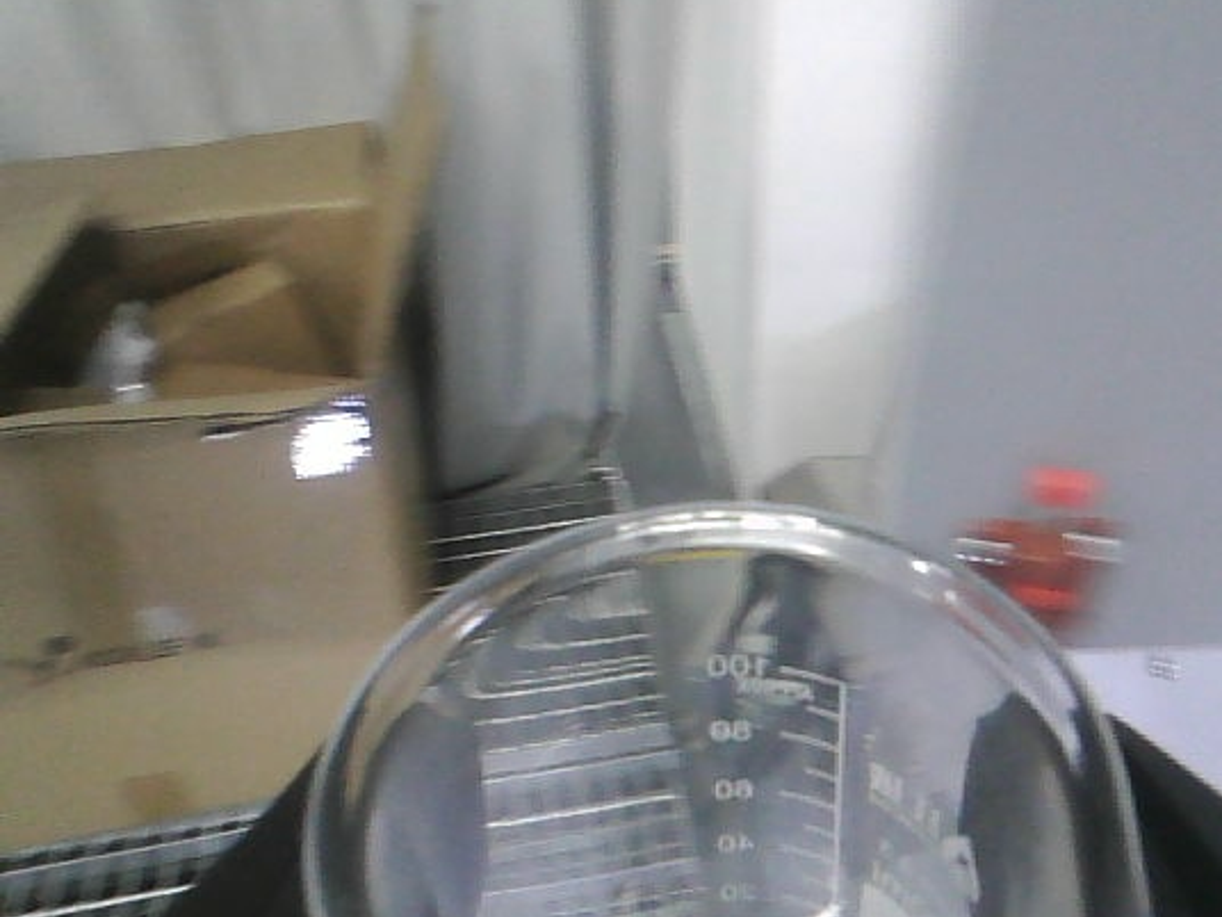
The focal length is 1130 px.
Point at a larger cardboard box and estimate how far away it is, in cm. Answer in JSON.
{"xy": [210, 546], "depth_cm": 96.3}
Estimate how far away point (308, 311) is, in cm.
125.1
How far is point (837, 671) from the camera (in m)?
0.11
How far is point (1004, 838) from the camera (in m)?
0.10
